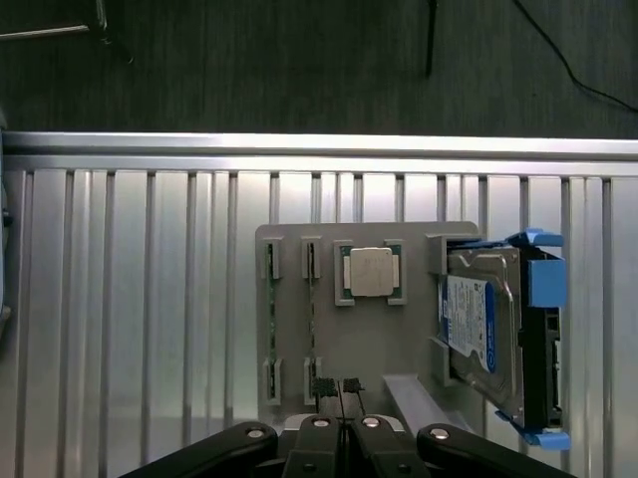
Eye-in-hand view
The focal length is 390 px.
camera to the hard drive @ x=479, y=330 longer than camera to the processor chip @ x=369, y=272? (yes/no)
No
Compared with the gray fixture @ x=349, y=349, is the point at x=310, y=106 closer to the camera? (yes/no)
No
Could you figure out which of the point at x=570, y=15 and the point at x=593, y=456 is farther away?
point at x=570, y=15
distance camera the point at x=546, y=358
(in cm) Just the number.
21.6
